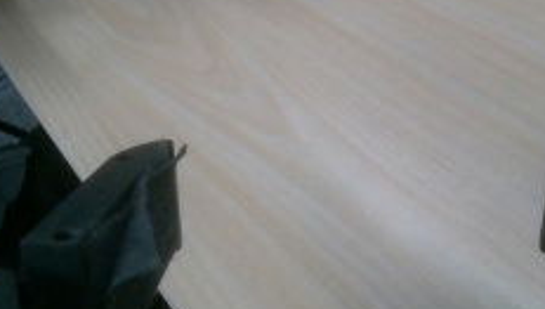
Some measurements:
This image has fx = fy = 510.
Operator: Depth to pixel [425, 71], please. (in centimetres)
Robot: I'd estimate 17.0 cm.
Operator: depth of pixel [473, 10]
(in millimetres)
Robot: It's roughly 179 mm from the lens.
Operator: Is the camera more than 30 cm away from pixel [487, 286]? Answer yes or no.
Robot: no
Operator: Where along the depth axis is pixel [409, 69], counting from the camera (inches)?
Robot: 6.8 in from the camera.
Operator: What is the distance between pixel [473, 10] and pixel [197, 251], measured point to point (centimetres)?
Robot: The distance is about 12.7 cm.
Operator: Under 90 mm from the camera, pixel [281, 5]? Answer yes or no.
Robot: no
